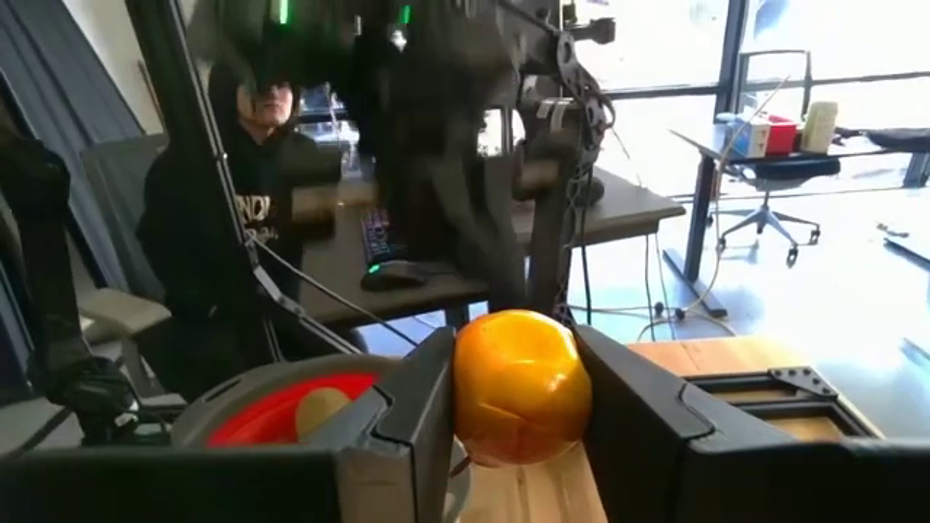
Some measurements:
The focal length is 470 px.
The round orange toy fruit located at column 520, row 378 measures 2.5 cm across.
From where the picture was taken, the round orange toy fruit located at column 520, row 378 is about 8.2 cm away.
